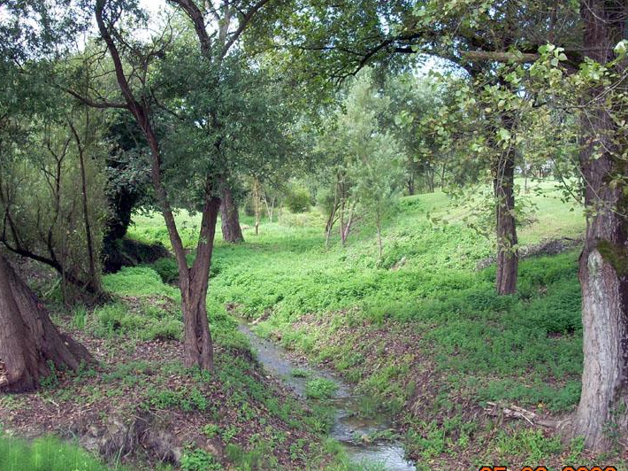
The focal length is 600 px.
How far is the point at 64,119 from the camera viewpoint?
10.7 metres

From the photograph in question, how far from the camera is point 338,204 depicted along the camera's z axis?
86.0 ft

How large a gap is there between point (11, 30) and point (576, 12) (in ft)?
25.7

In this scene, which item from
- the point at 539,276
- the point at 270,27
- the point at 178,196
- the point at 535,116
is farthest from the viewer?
the point at 539,276

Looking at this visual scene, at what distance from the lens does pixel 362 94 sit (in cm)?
2444

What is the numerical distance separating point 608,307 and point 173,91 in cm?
698

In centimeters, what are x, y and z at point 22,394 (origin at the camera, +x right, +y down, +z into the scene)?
(-431, 234, 885)

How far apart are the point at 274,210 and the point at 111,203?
26223 mm

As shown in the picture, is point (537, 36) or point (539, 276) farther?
point (539, 276)

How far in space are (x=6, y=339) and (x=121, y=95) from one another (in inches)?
170

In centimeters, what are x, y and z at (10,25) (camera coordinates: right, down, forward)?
(-432, -298, 834)

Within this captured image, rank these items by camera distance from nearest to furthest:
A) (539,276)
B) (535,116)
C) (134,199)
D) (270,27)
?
(535,116), (270,27), (539,276), (134,199)

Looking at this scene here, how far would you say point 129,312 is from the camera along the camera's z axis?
13939mm

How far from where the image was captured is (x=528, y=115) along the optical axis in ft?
21.3

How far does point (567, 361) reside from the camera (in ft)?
33.8

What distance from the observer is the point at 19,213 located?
13.3 m

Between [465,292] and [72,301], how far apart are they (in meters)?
9.31

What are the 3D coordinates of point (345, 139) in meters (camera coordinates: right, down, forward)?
(1.21, -3.75, 23.43)

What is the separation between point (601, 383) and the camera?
25.4 feet

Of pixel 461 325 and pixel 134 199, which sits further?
pixel 134 199

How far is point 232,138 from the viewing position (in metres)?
8.76

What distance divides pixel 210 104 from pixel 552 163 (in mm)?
4667
